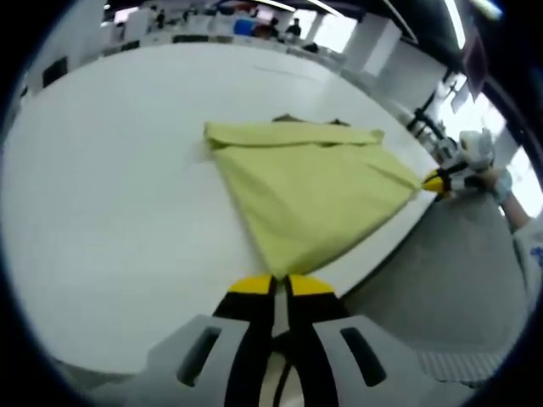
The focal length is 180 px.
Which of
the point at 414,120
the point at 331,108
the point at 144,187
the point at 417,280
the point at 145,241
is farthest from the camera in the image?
the point at 414,120

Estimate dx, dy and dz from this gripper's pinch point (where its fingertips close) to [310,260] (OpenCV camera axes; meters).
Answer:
(0.027, -0.003, 0.005)

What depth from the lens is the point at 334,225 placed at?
154mm

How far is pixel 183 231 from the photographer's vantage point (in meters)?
0.12

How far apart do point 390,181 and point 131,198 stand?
0.34 m

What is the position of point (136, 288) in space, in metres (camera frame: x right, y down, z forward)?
(-0.098, 0.062, 0.084)

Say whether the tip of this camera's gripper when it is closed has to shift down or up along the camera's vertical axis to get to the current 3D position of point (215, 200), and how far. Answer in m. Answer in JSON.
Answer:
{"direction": "up", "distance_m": 0.049}

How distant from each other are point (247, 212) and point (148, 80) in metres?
0.38

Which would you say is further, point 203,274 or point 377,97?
point 377,97

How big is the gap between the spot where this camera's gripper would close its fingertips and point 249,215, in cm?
4.5

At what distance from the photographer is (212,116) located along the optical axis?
222 mm

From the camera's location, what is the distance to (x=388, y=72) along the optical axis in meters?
3.13

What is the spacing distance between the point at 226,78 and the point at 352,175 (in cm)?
34.2

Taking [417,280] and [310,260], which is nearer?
[310,260]

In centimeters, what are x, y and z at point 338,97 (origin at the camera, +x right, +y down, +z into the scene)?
(20.2, -33.4, 50.9)

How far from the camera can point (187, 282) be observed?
10.2 centimetres

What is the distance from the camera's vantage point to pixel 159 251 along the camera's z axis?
107mm

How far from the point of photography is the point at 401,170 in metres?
0.29

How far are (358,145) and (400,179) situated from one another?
98mm

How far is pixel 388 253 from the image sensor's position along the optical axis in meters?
0.17

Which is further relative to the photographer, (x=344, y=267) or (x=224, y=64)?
(x=224, y=64)

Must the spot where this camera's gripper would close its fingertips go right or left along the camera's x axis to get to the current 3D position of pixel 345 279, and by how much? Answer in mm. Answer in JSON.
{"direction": "right", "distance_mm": 63}

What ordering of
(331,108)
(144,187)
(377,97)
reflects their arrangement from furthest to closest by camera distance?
(377,97), (331,108), (144,187)

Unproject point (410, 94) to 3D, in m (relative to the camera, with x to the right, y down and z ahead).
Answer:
(3.205, -2.525, 2.935)

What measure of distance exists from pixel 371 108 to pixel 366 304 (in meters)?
0.74

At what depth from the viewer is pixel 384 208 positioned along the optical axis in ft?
0.67

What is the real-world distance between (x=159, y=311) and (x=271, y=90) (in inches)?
16.42
